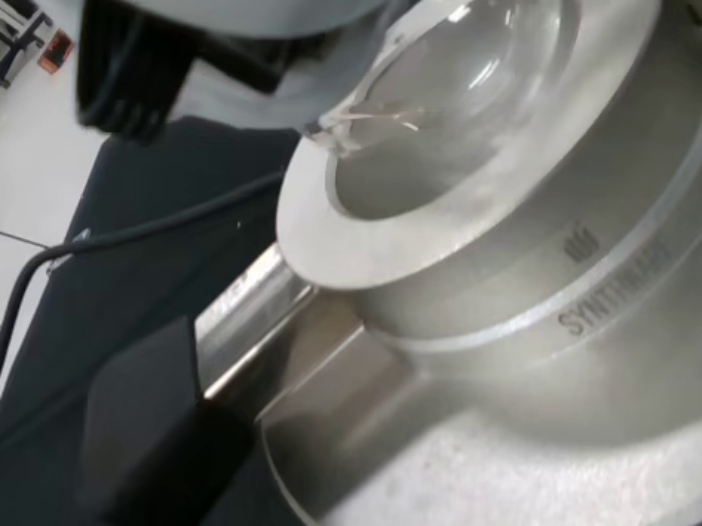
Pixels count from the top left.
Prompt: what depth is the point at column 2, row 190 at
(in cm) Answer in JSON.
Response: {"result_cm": 421.2}

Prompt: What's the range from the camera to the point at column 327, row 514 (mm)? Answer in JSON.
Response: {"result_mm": 154}

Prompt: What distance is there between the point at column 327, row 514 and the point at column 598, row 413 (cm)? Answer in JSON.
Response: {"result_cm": 5.2}

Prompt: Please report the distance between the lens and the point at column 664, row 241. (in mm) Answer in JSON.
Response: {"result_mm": 130}

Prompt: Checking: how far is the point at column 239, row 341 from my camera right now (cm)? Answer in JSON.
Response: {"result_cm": 16.4}

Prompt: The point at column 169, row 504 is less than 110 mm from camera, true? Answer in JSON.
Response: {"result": false}

